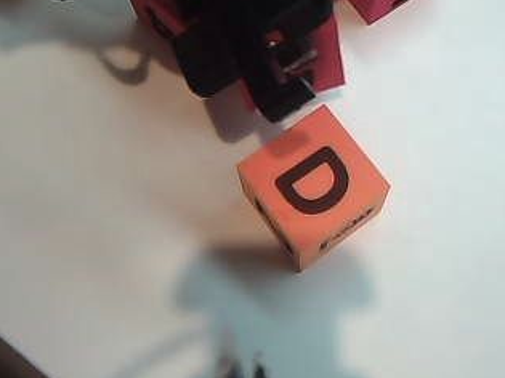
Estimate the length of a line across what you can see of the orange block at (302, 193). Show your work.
True size ≈ 5.4 cm
Edge pixels: (266, 220), (362, 149)
Apparent size = √((362 - 266)² + (220 - 149)²) = 119 px
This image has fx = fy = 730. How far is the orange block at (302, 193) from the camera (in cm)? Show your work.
Depth = focal length · true size / apparent size = 730 · 5.4 / 119 = 33.1 cm
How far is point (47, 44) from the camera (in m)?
0.40
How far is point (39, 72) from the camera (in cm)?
39.8
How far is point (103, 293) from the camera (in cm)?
35.7
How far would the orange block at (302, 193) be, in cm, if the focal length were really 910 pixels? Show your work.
Depth = focal length · true size / apparent size = 910 · 5.4 / 119 = 41.3 cm
